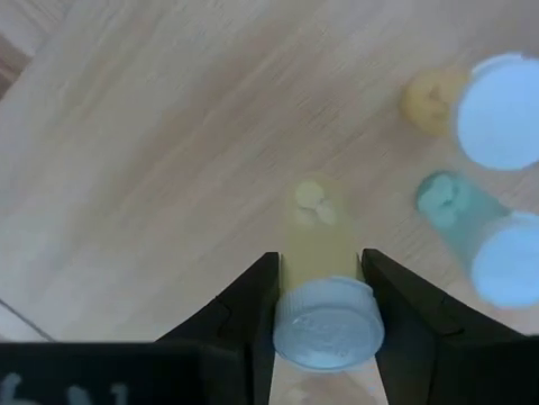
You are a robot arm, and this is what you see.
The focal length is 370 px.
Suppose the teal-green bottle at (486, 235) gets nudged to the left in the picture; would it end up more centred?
yes

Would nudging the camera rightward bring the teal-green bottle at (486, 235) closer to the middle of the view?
yes

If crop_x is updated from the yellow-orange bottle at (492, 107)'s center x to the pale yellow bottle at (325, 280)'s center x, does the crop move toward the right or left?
left

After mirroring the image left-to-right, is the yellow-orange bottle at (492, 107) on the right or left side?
left

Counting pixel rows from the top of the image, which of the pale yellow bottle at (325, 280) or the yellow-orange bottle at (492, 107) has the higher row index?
the pale yellow bottle

